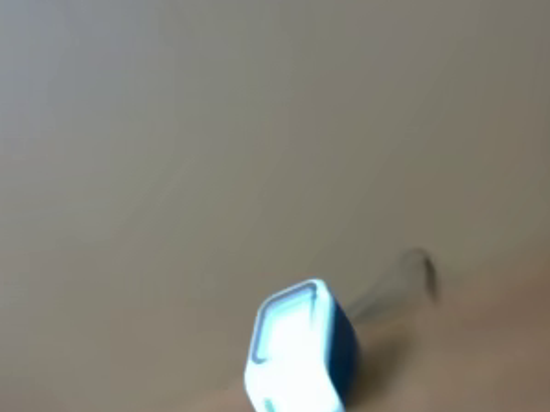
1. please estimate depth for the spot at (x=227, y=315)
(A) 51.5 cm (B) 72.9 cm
B
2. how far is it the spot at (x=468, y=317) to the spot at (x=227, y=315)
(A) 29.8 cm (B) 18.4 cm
A
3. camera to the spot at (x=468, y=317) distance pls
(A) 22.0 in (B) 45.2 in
A
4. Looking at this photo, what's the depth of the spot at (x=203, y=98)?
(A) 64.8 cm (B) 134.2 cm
A
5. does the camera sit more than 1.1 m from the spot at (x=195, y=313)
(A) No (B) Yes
A
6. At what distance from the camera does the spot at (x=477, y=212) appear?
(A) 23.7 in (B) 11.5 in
A
